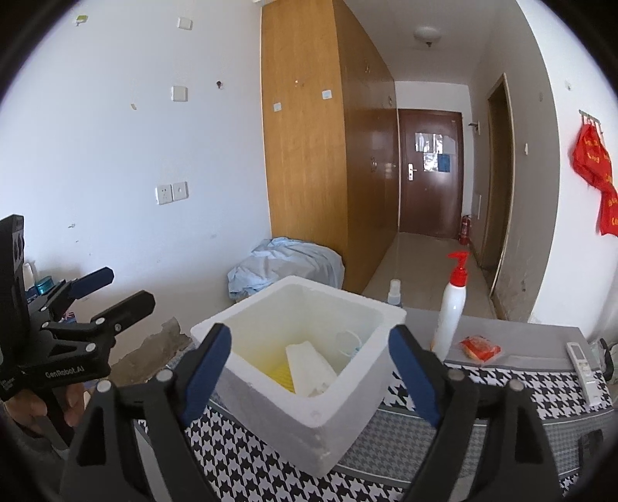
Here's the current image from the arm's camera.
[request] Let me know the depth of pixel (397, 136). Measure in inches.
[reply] Close to 119.7in.
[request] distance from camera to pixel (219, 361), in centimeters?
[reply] Looks like 9.7cm.
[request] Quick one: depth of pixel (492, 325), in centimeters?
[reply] Looks like 40.2cm.
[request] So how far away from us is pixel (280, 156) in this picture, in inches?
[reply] I'd estimate 57.3in.
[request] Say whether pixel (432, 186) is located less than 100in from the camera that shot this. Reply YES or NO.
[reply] NO
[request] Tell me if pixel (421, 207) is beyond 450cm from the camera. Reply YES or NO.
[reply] NO
